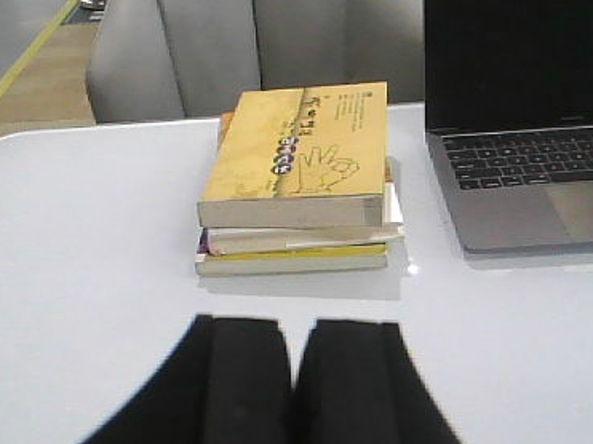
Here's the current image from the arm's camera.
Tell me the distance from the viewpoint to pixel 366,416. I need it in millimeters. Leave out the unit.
91
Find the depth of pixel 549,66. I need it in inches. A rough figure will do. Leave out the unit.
30
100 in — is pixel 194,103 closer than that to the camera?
Yes.
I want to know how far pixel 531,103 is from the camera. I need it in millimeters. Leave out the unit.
782
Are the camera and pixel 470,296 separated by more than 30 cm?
Yes.
